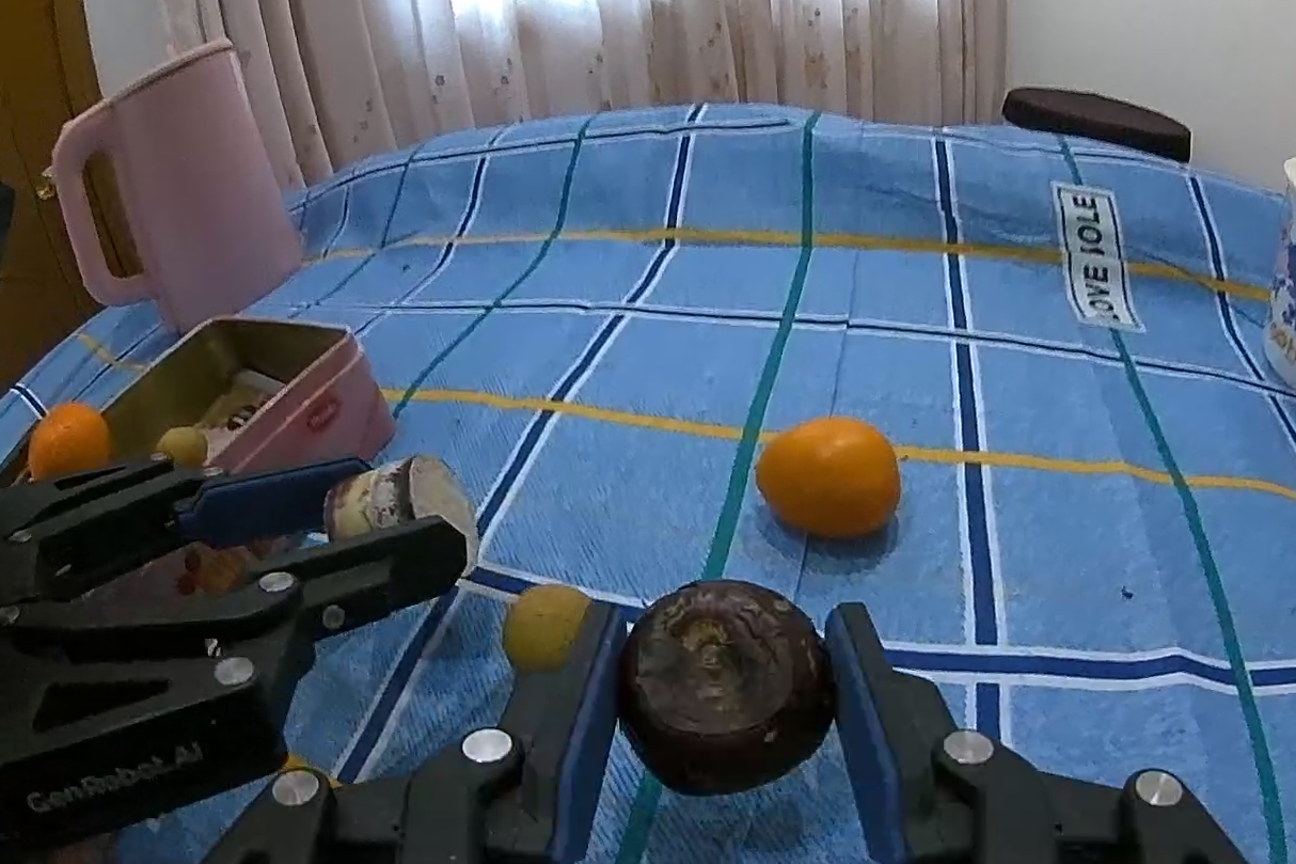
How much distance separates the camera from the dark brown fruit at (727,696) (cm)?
Approximately 10.3 centimeters.
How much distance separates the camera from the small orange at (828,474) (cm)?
Approximately 17.5 centimeters.
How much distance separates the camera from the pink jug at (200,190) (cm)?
Approximately 34.5 centimeters.
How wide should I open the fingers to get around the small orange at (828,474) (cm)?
About 4.1 centimeters, judging by the image.
